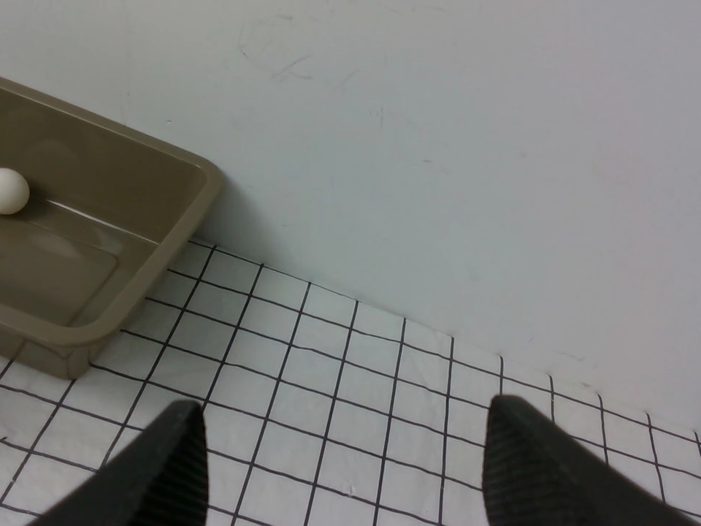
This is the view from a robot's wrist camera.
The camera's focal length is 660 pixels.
range to the surface at (x=359, y=295) ... 63 centimeters
farther target (the surface at (x=137, y=72), the surface at (x=612, y=96)) ... the surface at (x=137, y=72)
real distance the surface at (x=359, y=295) to the surface at (x=688, y=58) ... 33 centimeters
farther object (the surface at (x=688, y=58) | the surface at (x=588, y=179)) ... the surface at (x=588, y=179)
